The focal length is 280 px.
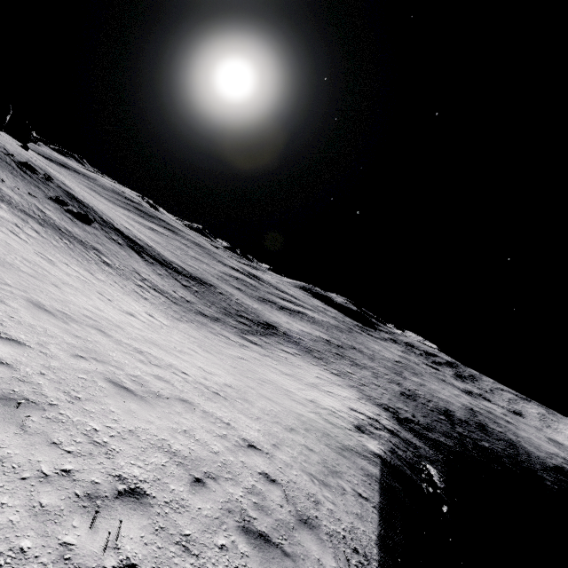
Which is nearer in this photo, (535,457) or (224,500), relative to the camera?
(224,500)

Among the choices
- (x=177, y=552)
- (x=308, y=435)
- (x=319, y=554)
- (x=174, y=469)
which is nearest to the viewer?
(x=177, y=552)

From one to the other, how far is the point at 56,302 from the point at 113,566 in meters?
9.27

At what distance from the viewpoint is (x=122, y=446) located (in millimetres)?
4551

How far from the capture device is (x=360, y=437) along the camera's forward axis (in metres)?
17.5

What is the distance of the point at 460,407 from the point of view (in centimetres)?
5391

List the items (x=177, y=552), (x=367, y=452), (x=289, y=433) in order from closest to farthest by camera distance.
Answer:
(x=177, y=552) → (x=289, y=433) → (x=367, y=452)

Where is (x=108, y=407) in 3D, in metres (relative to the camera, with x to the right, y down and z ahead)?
(-3.29, 2.33, 5.34)

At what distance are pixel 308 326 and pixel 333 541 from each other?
6051 centimetres

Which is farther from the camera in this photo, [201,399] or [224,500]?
[201,399]

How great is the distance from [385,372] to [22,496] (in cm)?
5846

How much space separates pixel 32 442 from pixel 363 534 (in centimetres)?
764

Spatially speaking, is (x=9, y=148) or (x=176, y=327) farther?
(x=9, y=148)

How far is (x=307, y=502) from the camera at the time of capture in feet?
22.2

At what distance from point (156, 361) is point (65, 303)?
3.90m

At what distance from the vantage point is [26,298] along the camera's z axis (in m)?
8.20

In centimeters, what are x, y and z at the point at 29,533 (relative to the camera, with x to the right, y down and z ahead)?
(-240, 236, 268)

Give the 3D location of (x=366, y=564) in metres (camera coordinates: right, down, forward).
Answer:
(1.75, 5.97, 6.04)

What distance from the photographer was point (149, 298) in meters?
24.4

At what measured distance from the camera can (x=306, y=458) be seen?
30.8ft

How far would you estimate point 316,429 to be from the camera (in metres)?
13.4

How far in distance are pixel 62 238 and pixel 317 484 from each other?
25316 millimetres

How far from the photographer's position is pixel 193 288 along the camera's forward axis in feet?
130
